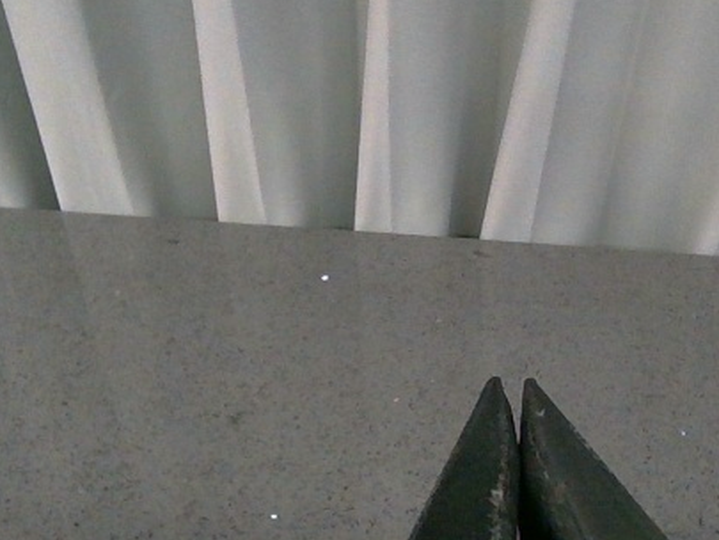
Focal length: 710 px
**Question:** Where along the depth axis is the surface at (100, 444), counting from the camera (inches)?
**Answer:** Approximately 18.4 in.

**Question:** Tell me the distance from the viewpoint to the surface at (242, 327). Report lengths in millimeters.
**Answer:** Approximately 564 mm.

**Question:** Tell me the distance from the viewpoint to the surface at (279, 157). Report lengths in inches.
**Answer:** Approximately 25.2 in.

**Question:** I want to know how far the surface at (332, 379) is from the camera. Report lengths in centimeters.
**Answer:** Approximately 50.8 cm.

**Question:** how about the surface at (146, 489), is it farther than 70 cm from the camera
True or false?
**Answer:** False.

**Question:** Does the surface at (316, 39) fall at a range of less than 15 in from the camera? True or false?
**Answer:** False.

